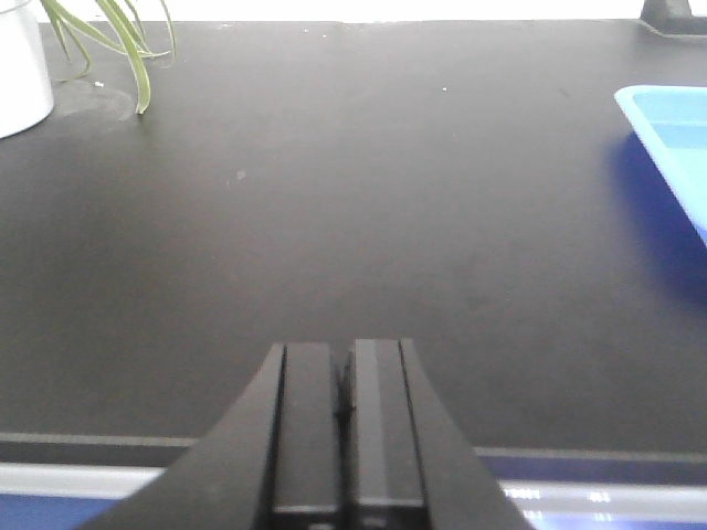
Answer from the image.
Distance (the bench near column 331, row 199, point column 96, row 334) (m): 0.192
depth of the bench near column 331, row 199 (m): 0.424
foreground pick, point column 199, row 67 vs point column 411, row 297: point column 411, row 297
